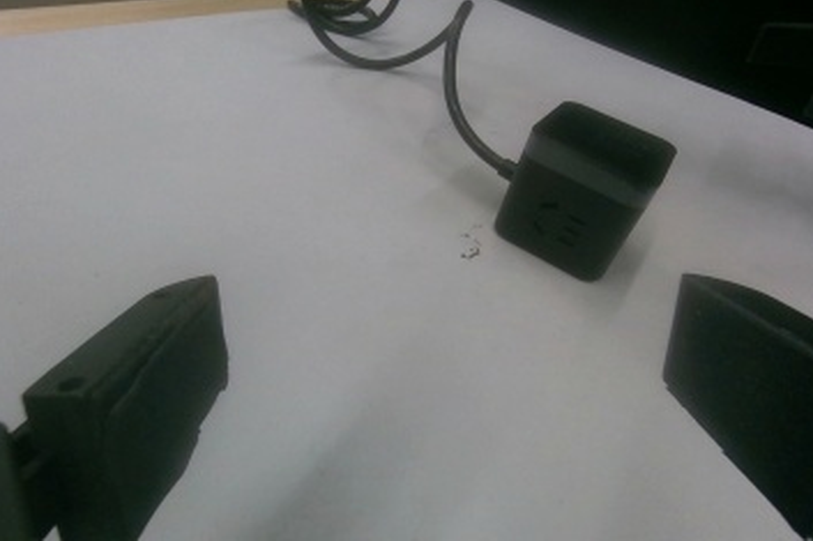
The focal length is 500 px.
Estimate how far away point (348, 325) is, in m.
0.193
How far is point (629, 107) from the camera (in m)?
0.428
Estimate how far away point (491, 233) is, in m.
0.256
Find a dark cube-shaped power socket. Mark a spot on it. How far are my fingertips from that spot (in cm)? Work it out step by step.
Where the fingertips would meet: pixel (438, 298), depth ≈ 11.4 cm
Dark cube-shaped power socket: pixel (595, 164), depth ≈ 21.0 cm
Forward = object depth - fingertip depth = 21.0 - 11.4 = 9.6 cm
Right of the fingertips ≈ 7.4 cm
Down from the fingertips ≈ -5.0 cm
Straight-line distance = sqrt(forward^2 + right^2 + down^2) = sqrt(9.6^2 + 7.4^2 + (-5.0)^2) = 13.1 cm
